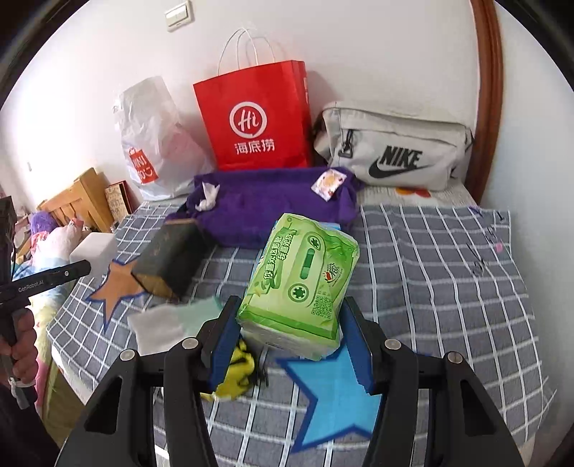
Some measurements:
1. Estimate the depth separation of pixel x=192, y=301 relative to pixel x=326, y=266. Roughly is fine.
17 cm.
2. Given 10 cm, is pixel x=209, y=339 nearer the camera than that? (Y/N)
Y.
3. Can you see whether pixel x=146, y=155 or pixel x=205, y=340 is farther from the camera?
Pixel x=146, y=155.
4. Tell me how much more distant pixel x=249, y=209 is than pixel x=353, y=406. Roughly is fine.
26 cm.
